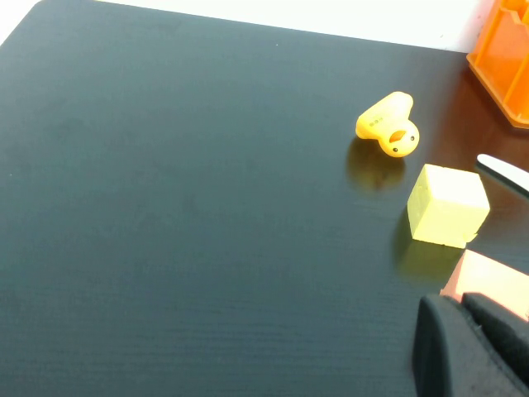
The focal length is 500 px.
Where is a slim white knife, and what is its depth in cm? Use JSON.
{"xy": [511, 173], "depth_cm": 41.2}
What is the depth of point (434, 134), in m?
0.445
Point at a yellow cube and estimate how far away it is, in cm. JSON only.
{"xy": [449, 208], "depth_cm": 31.4}
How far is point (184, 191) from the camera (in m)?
0.334
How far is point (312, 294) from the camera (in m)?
0.283
